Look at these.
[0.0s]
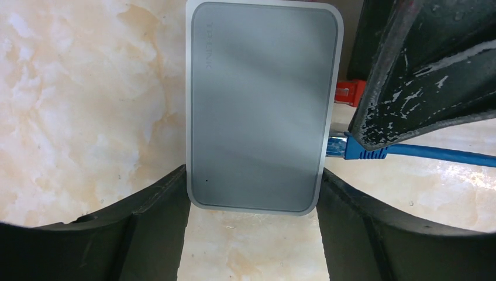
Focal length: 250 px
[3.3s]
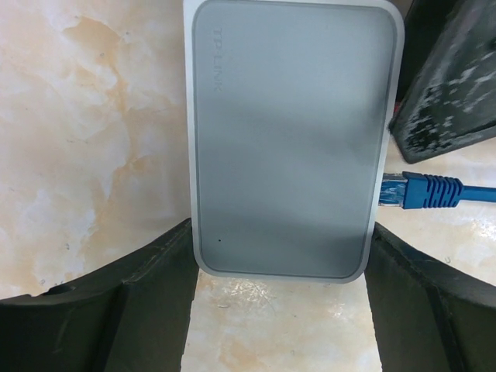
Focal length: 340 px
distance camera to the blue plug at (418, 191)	4.9 inches
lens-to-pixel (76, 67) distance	5.7 inches
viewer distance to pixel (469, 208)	6.0 inches
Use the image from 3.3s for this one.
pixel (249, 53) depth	4.5 inches
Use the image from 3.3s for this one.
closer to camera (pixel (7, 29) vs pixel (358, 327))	pixel (7, 29)
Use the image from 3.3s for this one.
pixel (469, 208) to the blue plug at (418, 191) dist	2.0 inches
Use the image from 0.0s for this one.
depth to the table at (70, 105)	5.7 inches
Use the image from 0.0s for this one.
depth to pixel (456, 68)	2.8 inches
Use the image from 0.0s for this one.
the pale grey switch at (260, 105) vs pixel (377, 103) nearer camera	pixel (377, 103)
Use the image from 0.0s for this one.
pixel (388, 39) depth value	2.8 inches
